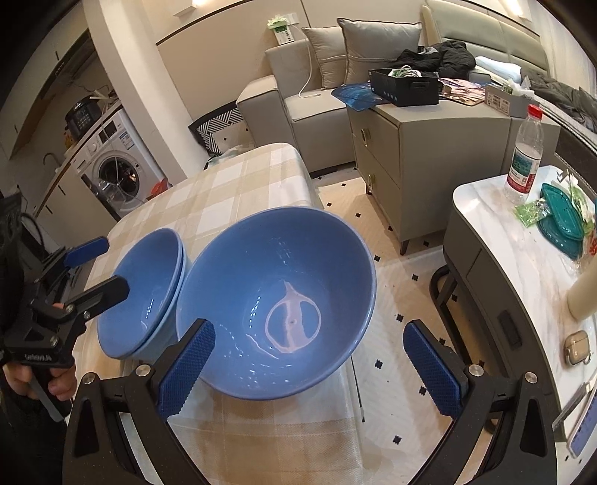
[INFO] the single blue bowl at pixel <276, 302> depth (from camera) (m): 0.230
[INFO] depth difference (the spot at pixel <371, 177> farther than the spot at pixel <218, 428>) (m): 0.523
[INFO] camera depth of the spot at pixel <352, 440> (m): 0.150
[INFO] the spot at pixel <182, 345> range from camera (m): 0.081
